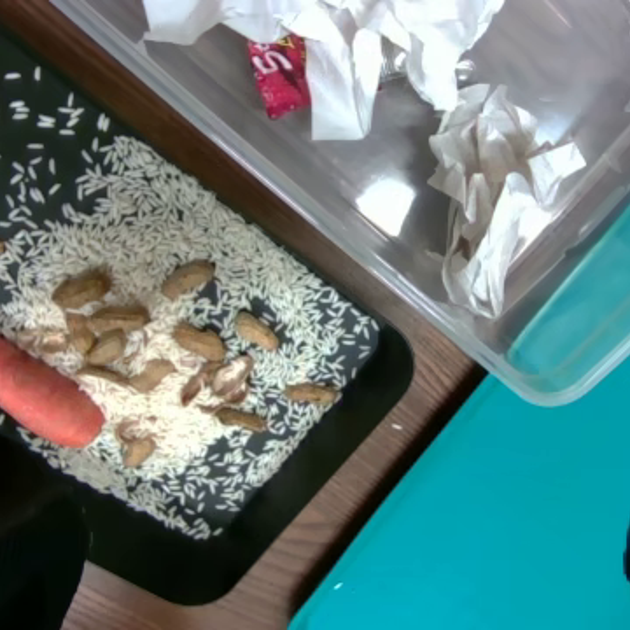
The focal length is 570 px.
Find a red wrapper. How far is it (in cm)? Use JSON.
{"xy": [277, 58], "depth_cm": 22.5}
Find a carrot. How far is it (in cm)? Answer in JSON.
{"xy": [35, 394], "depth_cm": 26.9}
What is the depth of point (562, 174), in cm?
22.3
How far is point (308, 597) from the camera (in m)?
0.35
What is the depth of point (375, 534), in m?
0.34
